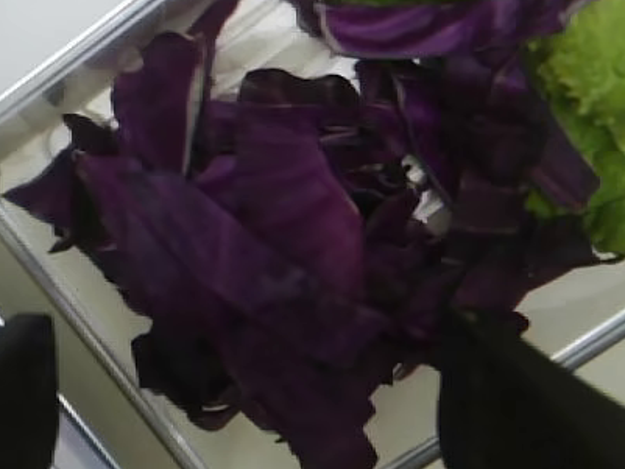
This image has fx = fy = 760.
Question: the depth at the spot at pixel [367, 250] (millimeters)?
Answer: Maybe 200 millimeters.

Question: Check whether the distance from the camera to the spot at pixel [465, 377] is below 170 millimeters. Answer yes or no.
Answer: Yes

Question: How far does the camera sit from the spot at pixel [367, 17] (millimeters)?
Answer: 205 millimeters or so.

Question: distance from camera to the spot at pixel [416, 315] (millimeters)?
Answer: Estimated at 206 millimeters.

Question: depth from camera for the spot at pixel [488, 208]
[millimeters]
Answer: Its depth is about 214 millimeters.

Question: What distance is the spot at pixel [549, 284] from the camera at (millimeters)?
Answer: I'd say 241 millimeters.

